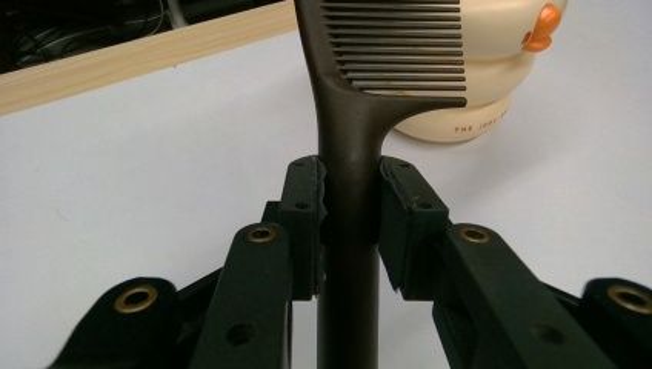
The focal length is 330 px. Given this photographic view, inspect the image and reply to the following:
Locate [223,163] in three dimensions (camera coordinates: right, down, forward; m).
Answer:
(-0.068, -0.014, 0.221)

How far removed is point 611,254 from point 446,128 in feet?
0.380

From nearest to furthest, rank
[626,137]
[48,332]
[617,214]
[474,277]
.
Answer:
1. [474,277]
2. [48,332]
3. [617,214]
4. [626,137]

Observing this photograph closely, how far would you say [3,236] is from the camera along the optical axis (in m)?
0.187

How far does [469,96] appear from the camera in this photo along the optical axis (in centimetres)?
19.5

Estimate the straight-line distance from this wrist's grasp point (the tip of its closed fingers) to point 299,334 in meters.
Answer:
0.088

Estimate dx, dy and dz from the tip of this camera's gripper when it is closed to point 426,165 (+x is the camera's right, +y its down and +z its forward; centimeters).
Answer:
(5.7, -1.5, 11.1)

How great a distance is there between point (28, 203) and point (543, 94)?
14.66 inches

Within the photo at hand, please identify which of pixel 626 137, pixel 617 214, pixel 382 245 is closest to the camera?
pixel 382 245

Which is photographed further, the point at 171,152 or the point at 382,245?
the point at 171,152

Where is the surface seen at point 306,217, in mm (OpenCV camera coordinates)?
(-4, 7, 76)

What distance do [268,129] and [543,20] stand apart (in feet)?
0.565

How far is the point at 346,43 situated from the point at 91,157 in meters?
0.205

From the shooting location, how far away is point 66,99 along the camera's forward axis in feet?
0.845

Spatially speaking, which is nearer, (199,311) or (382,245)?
(199,311)

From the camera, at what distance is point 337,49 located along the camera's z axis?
102 millimetres

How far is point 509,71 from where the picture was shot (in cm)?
18.6

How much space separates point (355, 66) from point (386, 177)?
36 millimetres

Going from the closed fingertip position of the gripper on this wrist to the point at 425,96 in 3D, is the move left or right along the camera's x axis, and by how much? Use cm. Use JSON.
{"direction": "right", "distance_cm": 2.0}

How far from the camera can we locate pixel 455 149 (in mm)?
231

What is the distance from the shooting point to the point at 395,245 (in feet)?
0.276

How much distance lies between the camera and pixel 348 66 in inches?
4.01

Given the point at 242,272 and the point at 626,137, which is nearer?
the point at 242,272

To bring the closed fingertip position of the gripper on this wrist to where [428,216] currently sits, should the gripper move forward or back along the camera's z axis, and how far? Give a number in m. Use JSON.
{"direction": "back", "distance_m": 0.035}

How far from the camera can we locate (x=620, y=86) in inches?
10.87

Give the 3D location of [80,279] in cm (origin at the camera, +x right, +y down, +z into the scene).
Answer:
(-12.9, 4.9, 17.3)
